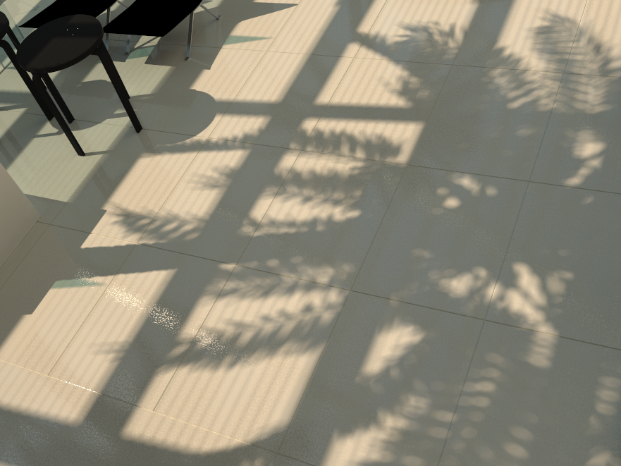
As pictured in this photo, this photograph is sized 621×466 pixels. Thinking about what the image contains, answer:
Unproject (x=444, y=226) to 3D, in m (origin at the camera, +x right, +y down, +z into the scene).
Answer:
(0.86, -0.03, 4.03)

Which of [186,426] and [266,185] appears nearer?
[186,426]

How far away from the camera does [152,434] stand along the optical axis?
3362 millimetres

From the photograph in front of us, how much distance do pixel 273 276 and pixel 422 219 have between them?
104 cm

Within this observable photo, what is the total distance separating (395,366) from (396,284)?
23.0 inches

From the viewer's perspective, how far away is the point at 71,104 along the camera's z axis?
5783 mm

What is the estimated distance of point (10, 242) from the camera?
15.0 ft

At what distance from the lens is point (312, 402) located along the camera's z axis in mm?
3330

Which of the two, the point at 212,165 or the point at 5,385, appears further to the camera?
the point at 212,165

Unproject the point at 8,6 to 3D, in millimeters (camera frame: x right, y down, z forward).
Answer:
(-2937, -2162, 6415)

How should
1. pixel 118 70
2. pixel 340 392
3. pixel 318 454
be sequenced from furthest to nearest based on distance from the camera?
pixel 118 70 > pixel 340 392 > pixel 318 454

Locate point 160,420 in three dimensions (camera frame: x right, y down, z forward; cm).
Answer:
(-87, 107, 342)

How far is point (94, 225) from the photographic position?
4.64 meters

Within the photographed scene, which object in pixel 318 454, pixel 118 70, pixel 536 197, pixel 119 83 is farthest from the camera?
pixel 118 70

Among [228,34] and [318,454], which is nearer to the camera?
[318,454]

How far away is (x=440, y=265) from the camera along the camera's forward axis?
382cm

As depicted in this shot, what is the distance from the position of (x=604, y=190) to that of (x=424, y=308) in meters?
1.40

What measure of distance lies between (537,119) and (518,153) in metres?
0.36

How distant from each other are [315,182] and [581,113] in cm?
189

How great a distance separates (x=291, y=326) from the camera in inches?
146

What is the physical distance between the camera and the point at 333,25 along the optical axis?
582 cm

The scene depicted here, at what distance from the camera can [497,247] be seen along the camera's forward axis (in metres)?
3.84

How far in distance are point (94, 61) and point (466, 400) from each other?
486 cm
